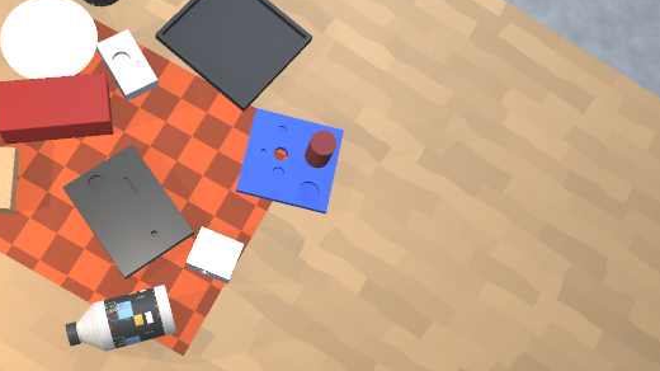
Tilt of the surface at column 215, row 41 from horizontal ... 0°
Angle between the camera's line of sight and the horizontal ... 69°
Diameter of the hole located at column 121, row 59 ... 2.7 centimetres
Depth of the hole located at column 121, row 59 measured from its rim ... 0.8 centimetres
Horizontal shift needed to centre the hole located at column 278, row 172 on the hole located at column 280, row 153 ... 3.0 centimetres
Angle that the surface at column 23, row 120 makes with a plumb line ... 90°
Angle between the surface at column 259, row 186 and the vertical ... 90°
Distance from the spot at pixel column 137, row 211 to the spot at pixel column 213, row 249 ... 12.4 centimetres
